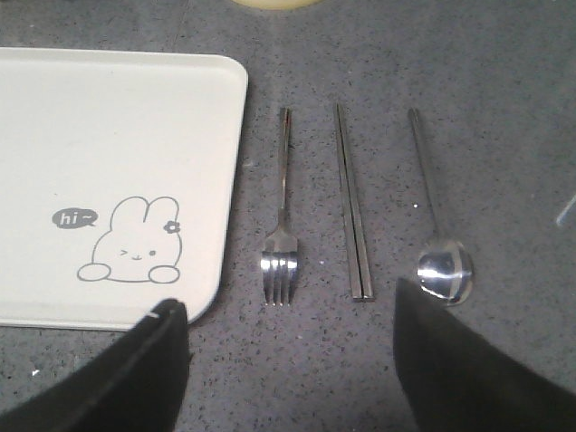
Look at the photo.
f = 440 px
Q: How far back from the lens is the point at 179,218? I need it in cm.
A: Estimated at 32.3cm.
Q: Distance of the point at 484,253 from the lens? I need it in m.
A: Estimated at 0.312m.
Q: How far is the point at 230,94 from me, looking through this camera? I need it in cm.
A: Depth: 40.0cm.
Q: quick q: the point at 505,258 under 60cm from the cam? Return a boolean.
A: True
